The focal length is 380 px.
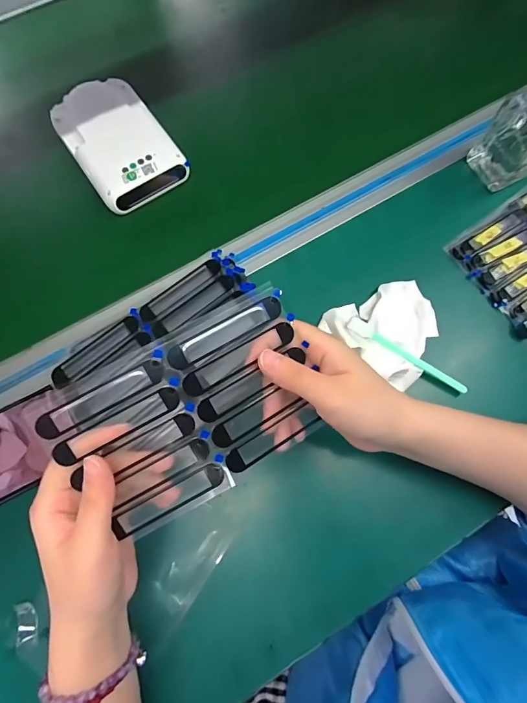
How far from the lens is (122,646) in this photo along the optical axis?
245 millimetres

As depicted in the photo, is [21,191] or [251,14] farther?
[251,14]

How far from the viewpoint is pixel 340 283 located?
19.61 inches

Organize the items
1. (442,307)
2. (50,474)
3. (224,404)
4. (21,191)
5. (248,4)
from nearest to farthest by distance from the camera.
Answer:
(50,474) → (224,404) → (442,307) → (21,191) → (248,4)

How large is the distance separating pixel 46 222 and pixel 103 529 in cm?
63.4

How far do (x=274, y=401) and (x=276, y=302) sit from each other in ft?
0.219

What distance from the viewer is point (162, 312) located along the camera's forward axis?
31.9cm

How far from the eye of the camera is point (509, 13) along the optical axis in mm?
517

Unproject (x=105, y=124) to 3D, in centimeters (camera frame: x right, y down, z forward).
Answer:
(-16.6, -23.9, 39.8)

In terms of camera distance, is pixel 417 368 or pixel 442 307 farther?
pixel 442 307

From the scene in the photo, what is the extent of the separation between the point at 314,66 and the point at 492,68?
1.342ft

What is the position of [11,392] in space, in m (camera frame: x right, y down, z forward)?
(-0.223, 0.036, 0.335)

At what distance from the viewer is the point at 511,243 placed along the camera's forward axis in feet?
1.226

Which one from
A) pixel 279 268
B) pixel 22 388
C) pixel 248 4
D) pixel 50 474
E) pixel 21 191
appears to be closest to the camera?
pixel 50 474

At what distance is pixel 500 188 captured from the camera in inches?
15.61

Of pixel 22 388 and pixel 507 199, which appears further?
pixel 507 199

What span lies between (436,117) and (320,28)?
13.03 inches

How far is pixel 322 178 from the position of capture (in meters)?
0.973

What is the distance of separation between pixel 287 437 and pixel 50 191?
645 mm

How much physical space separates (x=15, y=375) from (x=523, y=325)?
47.4cm

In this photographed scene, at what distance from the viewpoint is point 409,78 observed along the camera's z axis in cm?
70.0

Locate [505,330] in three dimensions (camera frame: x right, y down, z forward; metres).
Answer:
(0.232, -0.020, 0.361)

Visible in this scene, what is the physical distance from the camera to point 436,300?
0.394 metres
